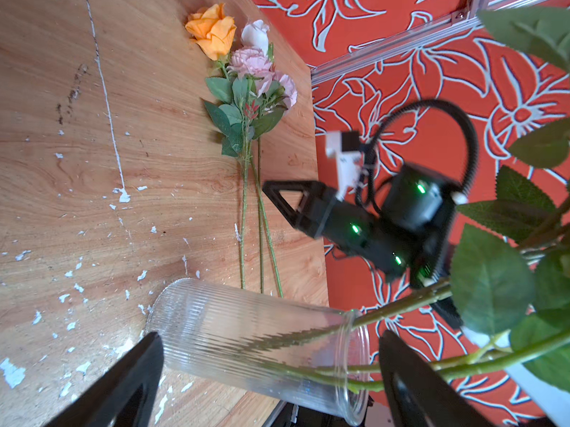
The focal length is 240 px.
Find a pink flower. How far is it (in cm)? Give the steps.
Location: (250, 61)
Opposite edges: (235, 51), (270, 82)
Span in the image = sqrt((270 - 235)^2 + (82 - 51)^2) = 47 px
True span: about 6.8 cm
Depth = focal length * true span / span in the image = 240 * 6.8 / 47 = 34.7 cm
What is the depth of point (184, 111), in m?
0.310
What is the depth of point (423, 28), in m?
0.605
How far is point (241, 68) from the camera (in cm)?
35.8
